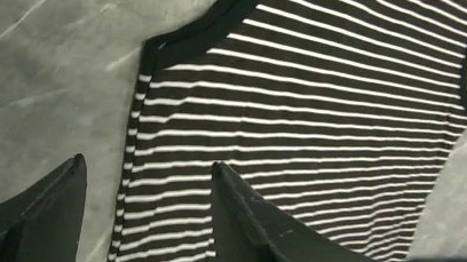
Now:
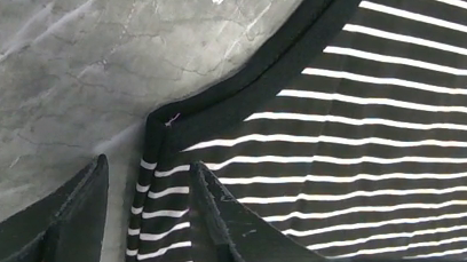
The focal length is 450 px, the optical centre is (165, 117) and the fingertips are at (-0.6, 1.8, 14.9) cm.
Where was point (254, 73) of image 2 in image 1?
[212, 19]
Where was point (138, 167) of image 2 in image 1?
[136, 82]
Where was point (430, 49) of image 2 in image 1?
[325, 14]
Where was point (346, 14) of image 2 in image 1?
out of view
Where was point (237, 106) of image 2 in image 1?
[202, 42]
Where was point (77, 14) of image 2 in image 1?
out of view
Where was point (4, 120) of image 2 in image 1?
[51, 38]
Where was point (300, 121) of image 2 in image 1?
[242, 59]
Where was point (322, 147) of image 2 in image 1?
[257, 80]
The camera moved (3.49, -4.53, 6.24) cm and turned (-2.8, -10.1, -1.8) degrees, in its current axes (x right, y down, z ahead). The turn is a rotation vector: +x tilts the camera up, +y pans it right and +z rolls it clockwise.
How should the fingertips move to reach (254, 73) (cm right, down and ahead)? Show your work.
Match in image 1: (212, 19)
Lens distortion: small
With the camera's turn undone = (212, 19) rotated by (2.8, 10.1, 1.8) degrees = (299, -5)
Disparity in y = -5 − 73 = -78 px
Pixels from centre = -5 − 117 = -122 px
Depth = (focal length × move down − pixels from centre × move ahead) / disparity = (450 × (-4.53) − (-122) × 6.24) / (-78) = (-2038.5 − (-761.28)) / (-78) = -1277.22 / (-78) = 16.4 cm
Right of the camera = (x − centre x) × depth / focal length = (254 − 165) × 16.4 / 450 = 3.2 cm
Down from the camera = (y − centre y) × depth / focal length = (73 − 117) × 16.4 / 450 = -1.6 cm
Offset = (right, down, depth) − fingertips = (3.2, -1.6, 16.4) − (-0.6, 1.8, 14.9) = (3.8, -3.4, 1.5) cm
Between the fingers? no
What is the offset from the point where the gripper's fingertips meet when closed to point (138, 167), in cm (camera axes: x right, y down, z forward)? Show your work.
Match in image 1: (136, 82)
Lens distortion: small
With the camera's turn undone = (136, 82) rotated by (2.8, 10.1, 1.8) degrees = (217, 60)
Disparity in y = 60 − 167 = -107 px
Pixels from centre = 60 − 117 = -57 px
Depth = (focal length × move down − pixels from centre × move ahead) / disparity = (450 × (-4.53) − (-57) × 6.24) / (-107) = (-2038.5 − (-355.68)) / (-107) = -1682.82 / (-107) = 15.7 cm
Right of the camera = (x − centre x) × depth / focal length = (138 − 165) × 15.7 / 450 = -0.9 cm
Down from the camera = (y − centre y) × depth / focal length = (167 − 117) × 15.7 / 450 = 1.7 cm
Offset = (right, down, depth) − fingertips = (-0.9, 1.7, 15.7) − (-0.6, 1.8, 14.9) = (-0.3, -0.1, 0.8) cm
Between the fingers? yes
